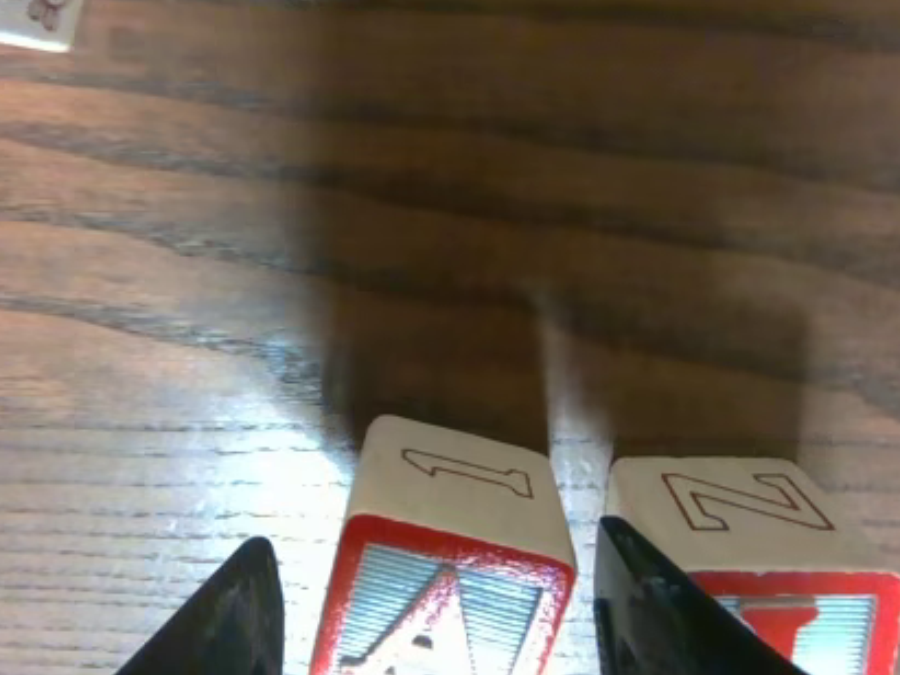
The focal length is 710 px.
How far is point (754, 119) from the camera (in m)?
0.099
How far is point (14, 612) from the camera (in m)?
0.129
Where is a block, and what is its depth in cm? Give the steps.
Pixel: (452, 579)
Edges: (338, 551), (566, 607)
Size in the image = sqrt((566 - 338)^2 + (607 - 551)^2) = 235 px
Real size ≈ 2.9 cm
Distance from the camera = focal length * real size / size in the image = 710 * 2.9 / 235 = 8.8 cm
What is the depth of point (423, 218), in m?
0.105
